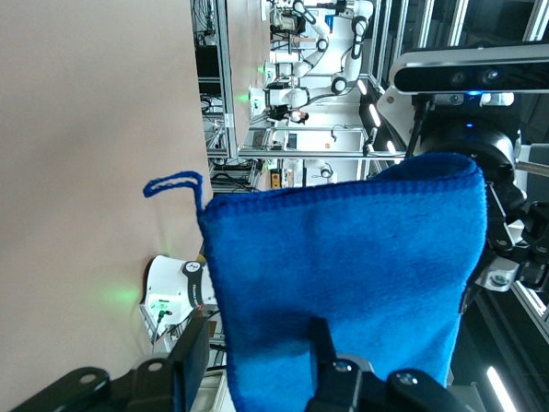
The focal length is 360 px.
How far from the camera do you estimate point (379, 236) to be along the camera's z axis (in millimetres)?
147

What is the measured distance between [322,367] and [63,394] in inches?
3.08

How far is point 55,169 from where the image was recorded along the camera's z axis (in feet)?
1.903

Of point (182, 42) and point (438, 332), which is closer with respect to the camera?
point (438, 332)

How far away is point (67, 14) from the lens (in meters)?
0.608

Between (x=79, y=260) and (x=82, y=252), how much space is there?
0.017 m

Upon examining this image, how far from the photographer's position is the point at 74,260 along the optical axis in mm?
629

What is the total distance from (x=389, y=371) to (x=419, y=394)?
0.074 m

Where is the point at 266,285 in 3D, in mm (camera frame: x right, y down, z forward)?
(-3, 32, 145)

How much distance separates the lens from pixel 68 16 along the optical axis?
0.610m

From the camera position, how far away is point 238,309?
14.6 cm

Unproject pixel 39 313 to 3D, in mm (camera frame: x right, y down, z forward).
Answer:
(-359, 165, 543)

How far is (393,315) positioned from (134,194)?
2.647 feet

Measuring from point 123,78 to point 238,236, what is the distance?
0.793m

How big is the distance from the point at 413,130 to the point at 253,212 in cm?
18.6

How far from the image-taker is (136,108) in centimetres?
86.4

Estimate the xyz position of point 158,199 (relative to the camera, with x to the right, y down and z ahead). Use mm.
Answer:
(-322, -18, 1002)

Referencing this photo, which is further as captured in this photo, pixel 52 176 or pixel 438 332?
pixel 52 176

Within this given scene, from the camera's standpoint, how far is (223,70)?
2.075 meters

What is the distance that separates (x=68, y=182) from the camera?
0.614 meters

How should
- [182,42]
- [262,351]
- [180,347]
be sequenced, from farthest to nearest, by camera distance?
1. [182,42]
2. [262,351]
3. [180,347]

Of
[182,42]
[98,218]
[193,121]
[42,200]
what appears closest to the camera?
[42,200]

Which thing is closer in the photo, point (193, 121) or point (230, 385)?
point (230, 385)
